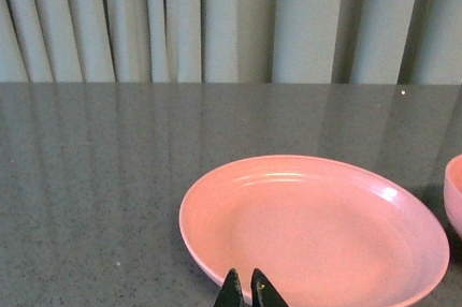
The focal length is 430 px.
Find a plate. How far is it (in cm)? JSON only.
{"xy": [346, 244], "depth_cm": 33.0}
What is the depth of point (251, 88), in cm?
67.7
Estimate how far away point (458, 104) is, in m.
0.62
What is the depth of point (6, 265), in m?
0.32
